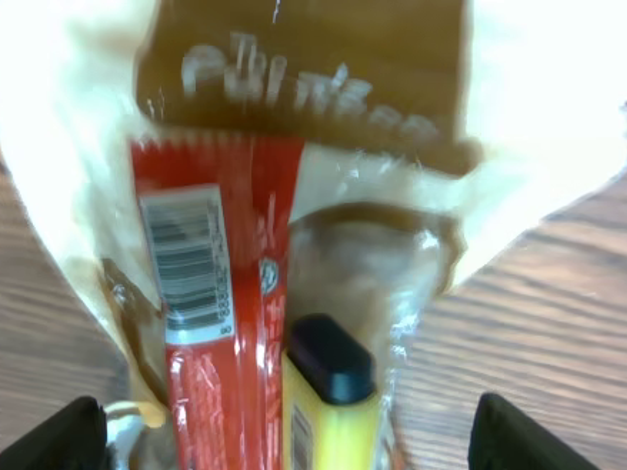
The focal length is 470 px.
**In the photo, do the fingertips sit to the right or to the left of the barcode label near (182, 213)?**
right

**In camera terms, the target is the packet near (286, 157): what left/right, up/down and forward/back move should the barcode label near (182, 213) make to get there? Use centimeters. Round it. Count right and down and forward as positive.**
[2, -1, 0]

